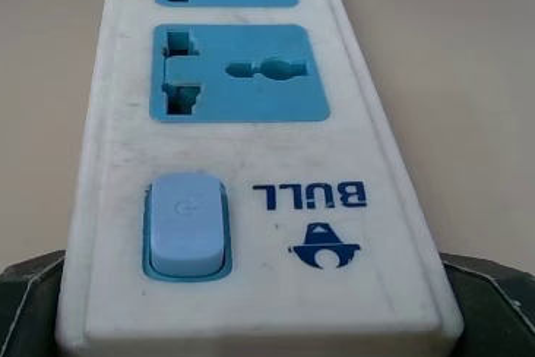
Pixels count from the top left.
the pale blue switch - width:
0.010m
